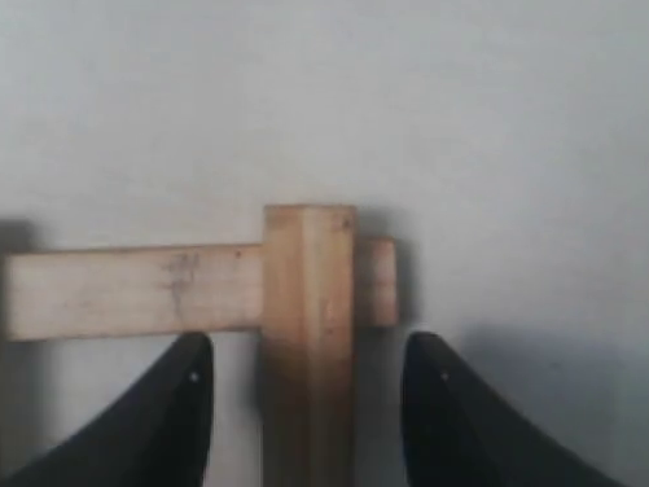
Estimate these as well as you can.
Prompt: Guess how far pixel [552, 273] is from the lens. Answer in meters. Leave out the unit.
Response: 0.134

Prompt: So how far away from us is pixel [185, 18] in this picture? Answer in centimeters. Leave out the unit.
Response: 12.8

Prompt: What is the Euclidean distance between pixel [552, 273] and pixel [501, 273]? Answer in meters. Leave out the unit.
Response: 0.010

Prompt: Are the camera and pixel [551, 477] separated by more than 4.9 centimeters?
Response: yep

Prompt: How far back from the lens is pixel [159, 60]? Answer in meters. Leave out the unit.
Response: 0.129

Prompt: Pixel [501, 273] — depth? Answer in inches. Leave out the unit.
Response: 5.3

